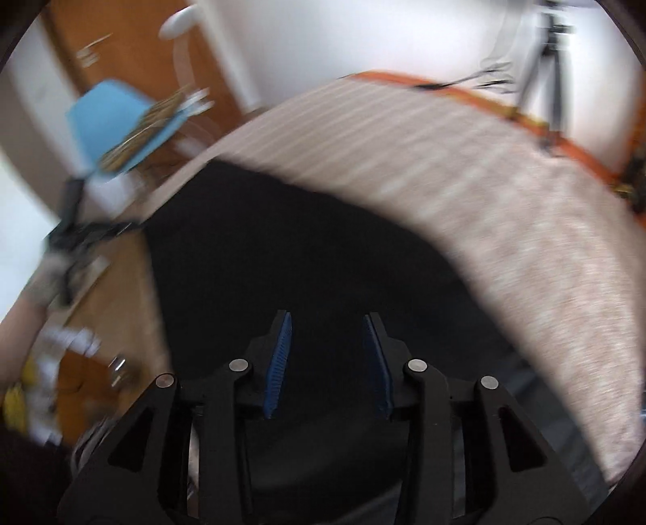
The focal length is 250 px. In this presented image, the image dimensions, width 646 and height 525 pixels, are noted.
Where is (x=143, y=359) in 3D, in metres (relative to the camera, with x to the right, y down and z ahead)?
(-0.198, 0.112, 0.210)

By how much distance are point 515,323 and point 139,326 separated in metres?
0.378

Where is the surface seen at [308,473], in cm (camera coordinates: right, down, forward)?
(-1.0, 14.6, 12.4)

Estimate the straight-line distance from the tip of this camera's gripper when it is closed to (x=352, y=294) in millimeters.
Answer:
61

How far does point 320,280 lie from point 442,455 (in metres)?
0.164

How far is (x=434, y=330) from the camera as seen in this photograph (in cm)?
15.1

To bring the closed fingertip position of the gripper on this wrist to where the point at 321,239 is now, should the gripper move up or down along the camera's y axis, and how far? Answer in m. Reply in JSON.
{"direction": "up", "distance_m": 0.054}

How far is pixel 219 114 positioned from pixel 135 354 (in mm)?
1583

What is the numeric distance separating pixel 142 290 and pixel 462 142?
449 mm

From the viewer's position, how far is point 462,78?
12.62 inches

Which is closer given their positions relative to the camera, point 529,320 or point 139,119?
point 529,320

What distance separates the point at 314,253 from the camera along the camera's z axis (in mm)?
216

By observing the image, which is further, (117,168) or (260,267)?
(117,168)

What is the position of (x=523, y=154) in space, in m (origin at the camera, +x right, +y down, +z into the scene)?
(0.248, -0.128, 0.214)

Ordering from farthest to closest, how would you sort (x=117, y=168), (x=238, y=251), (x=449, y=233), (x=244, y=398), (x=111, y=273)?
(x=117, y=168) > (x=111, y=273) > (x=238, y=251) > (x=449, y=233) > (x=244, y=398)

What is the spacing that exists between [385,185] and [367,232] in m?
0.068

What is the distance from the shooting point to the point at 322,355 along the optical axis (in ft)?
0.537

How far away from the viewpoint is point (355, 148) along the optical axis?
306mm

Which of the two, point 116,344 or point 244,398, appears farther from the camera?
point 116,344

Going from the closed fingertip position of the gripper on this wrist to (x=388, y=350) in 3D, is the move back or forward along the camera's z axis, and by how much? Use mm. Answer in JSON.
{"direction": "back", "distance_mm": 43}

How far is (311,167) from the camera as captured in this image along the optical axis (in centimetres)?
30.8

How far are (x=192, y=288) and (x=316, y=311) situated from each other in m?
0.137

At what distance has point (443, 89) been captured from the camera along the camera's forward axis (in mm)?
336

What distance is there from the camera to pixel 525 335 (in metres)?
0.135

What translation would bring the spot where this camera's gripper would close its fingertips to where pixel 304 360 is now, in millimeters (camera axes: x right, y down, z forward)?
(-14, 35, 36)

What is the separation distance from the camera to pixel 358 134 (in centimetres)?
32.3

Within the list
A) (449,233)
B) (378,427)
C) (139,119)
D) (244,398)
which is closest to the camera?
(244,398)
